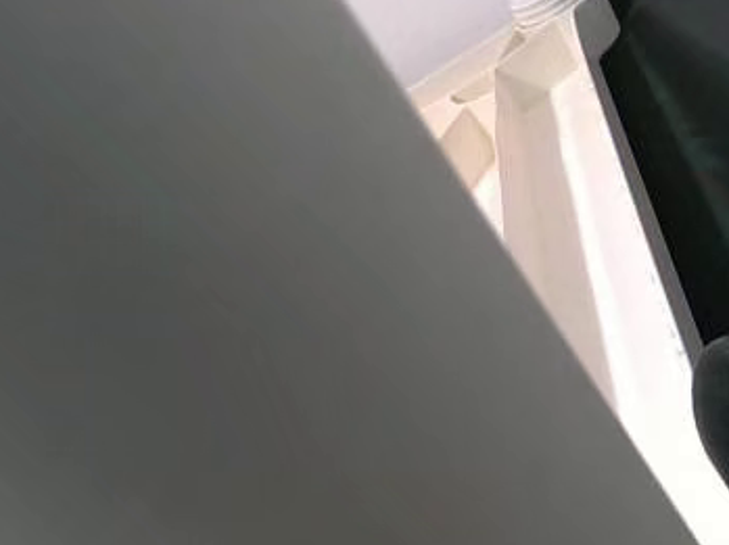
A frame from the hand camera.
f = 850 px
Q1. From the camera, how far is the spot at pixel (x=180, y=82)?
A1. 5.8 centimetres.

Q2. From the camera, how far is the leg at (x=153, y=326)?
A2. 5.5 centimetres.

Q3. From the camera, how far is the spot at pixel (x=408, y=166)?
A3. 6.2 centimetres.

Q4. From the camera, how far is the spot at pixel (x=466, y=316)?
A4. 6.0 centimetres.

